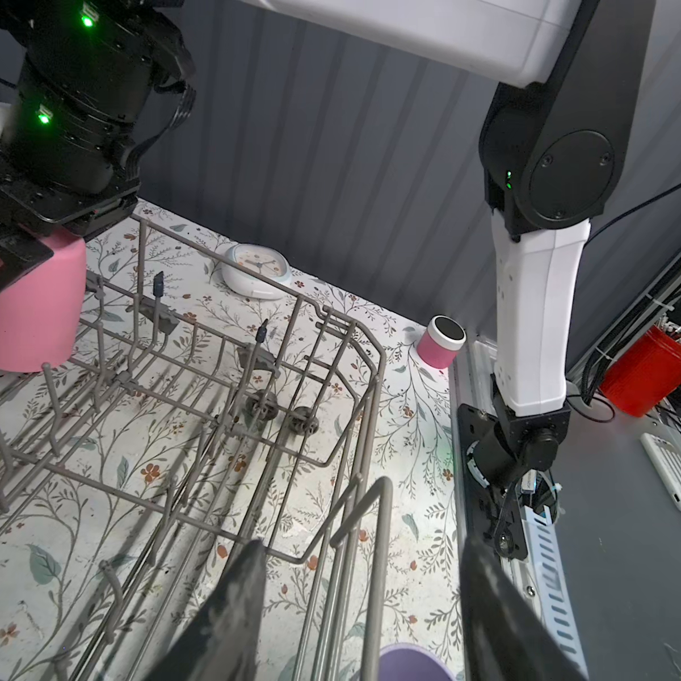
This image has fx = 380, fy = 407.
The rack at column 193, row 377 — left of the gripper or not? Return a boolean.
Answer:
True
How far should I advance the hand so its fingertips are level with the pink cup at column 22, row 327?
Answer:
20 centimeters
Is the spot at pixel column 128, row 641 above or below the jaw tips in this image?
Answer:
Below
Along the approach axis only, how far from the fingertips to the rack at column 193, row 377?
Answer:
31 centimeters
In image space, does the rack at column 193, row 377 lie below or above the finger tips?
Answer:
Above
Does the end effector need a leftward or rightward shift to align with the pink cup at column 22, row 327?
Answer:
Left
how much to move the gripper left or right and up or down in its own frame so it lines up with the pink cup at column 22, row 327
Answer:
Left by 25 centimeters, down by 3 centimeters
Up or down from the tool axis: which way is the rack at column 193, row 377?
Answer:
Down
